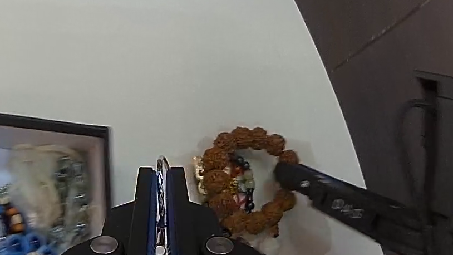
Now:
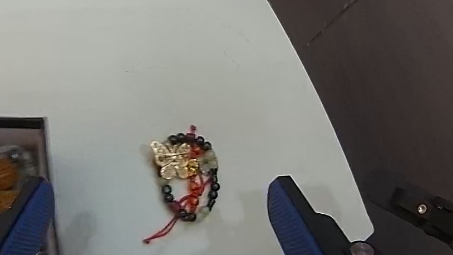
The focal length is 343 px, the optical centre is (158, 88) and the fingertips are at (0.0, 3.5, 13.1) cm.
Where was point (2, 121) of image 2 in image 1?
[62, 125]
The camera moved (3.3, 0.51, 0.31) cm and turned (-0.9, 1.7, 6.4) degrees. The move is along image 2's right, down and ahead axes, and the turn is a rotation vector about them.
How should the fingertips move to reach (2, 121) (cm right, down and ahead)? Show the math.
Match in image 1: (62, 125)
Lens distortion: too large to triangulate
Estimated depth ≈ 17.7 cm
Right of the camera ≈ -8.7 cm
Down from the camera ≈ 1.8 cm
Offset = (right, down, depth) - fingertips = (-8.7, 1.8, 17.7) - (0.0, 3.5, 13.1) = (-8.7, -1.7, 4.6) cm
Between the fingers? no
